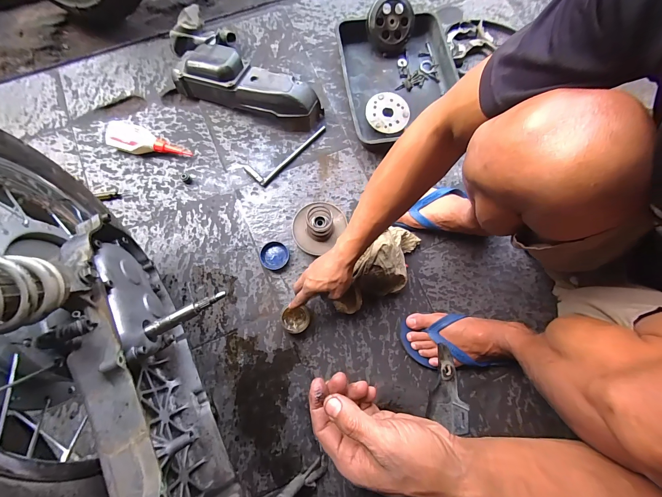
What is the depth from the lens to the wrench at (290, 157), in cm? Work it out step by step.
Edges: (243, 169), (326, 128)
Actual span across the line of sight ≈ 21.7 cm
Span in pixels = √((326 − 243)² + (169 − 128)²) = 93 px
Focal length ≈ 290 px
Distance from the camera = focal length × actual span / span in pixels = 290 × 21.7 / 93 = 67.7 cm
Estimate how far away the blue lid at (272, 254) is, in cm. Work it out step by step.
Edges: (259, 255), (289, 255)
Actual span across the line of sight ≈ 6.6 cm
Span in pixels = 289 − 259 = 30 px
Distance from the camera = focal length × actual span / span in pixels = 290 × 6.6 / 30 = 63.8 cm
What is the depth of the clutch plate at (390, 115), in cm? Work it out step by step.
Edges: (365, 112), (410, 112)
Actual span across the line of sight ≈ 10.9 cm
Span in pixels = 410 − 365 = 45 px
Distance from the camera = focal length × actual span / span in pixels = 290 × 10.9 / 45 = 70.2 cm
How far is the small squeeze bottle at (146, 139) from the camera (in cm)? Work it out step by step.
Edges: (105, 130), (192, 156)
Actual span across the line of sight ≈ 21.0 cm
Span in pixels = √((192 − 105)² + (156 − 130)²) = 91 px
Distance from the camera = focal length × actual span / span in pixels = 290 × 21.0 / 91 = 66.9 cm
